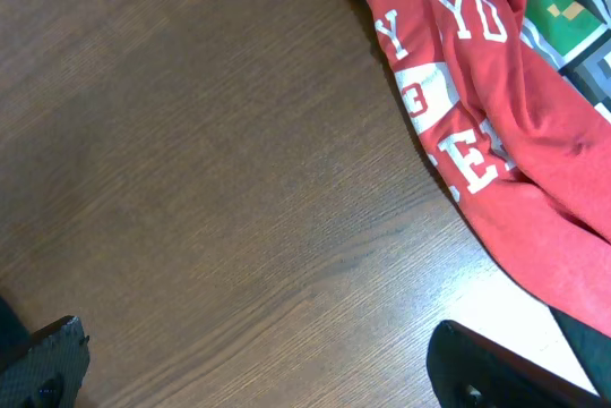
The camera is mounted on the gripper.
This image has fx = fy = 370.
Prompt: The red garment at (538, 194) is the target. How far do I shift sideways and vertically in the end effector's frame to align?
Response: right by 8.9 inches and down by 1.8 inches

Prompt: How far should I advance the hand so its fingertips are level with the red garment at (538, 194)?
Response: roughly 7.9 inches

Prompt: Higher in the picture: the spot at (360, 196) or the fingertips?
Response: the spot at (360, 196)

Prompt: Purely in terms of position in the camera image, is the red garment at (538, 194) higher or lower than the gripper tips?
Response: higher

